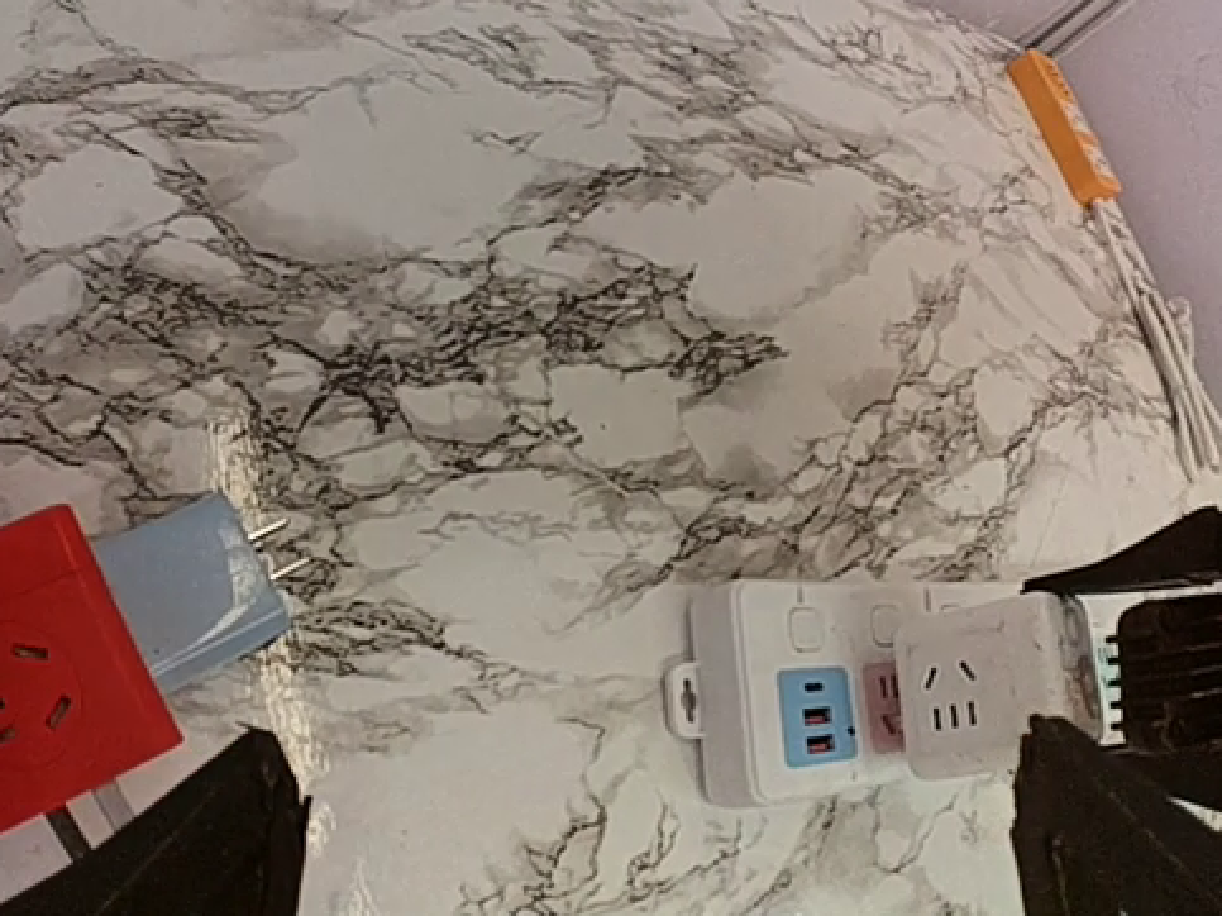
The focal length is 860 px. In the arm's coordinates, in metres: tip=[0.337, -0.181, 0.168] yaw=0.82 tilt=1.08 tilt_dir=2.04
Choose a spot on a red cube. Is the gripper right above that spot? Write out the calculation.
Red cube: pixel (1, 674)
Spot straight below the gripper: (350, 781)
Gap right in the picture ≈ -0.092 m
Gap up in the picture ≈ 0.008 m
Picture right, in the arm's axes = (cos(yaw), sin(yaw)) = (cos(0.82), sin(0.82)) = (0.682, 0.731)
Picture up, in the arm's axes = (-sin(yaw), cos(yaw)) = (-0.731, 0.682)
Move = gap right × picture right + gap up × picture up = -0.092 × (0.682, 0.731) + 0.008 × (-0.731, 0.682) = (-0.069, -0.062) m
New position = tip + move = (0.337, -0.181) + (-0.069, -0.062) = (0.268, -0.243) m
Length of the move = √((-0.069)² + (-0.062)²) = 0.093 m
Lined up (within 0.02 m)? 0.093 ≥ 0.02, so no
